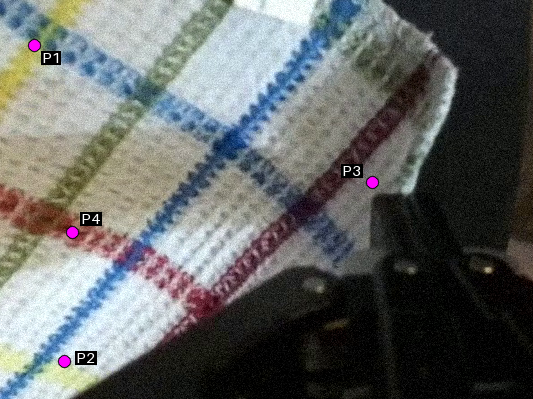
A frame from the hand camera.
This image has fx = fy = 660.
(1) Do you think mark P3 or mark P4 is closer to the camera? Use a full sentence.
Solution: Comparing mark P3 and mark P4, the smaller distance from the camera belongs to mark P4.
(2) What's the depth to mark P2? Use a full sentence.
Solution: Mark P2 lies at roughly 19.6 centimetres from the camera.
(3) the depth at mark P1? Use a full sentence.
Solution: The camera is separated from mark P1 by 15.4 centimetres.
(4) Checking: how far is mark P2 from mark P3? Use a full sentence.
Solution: Taking depth into account, mark P2 and mark P3 are 10.6 centimetres apart.
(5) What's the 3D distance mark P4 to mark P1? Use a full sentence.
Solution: The 3D distance between mark P4 and mark P1 comes to 5.1 centimetres.
